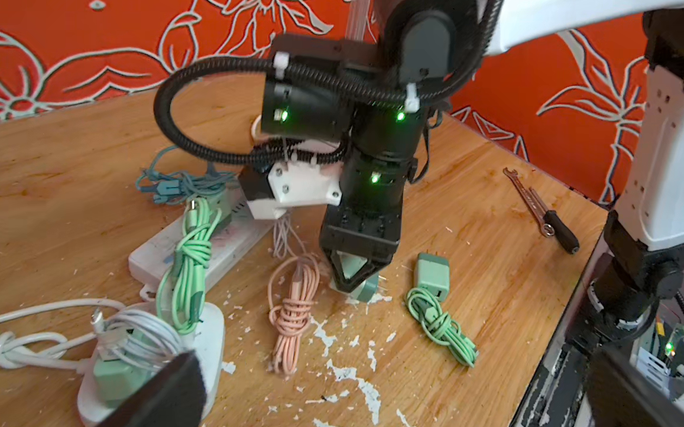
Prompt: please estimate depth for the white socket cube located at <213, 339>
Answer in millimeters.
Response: 403 mm

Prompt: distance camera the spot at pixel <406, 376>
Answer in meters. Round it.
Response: 0.43 m

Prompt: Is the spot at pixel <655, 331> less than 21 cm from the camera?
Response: no

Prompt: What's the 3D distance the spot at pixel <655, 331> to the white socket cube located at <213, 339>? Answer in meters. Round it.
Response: 0.55 m

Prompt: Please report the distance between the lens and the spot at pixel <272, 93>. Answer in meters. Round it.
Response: 0.27 m

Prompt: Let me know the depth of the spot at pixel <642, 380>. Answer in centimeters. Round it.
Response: 8 cm

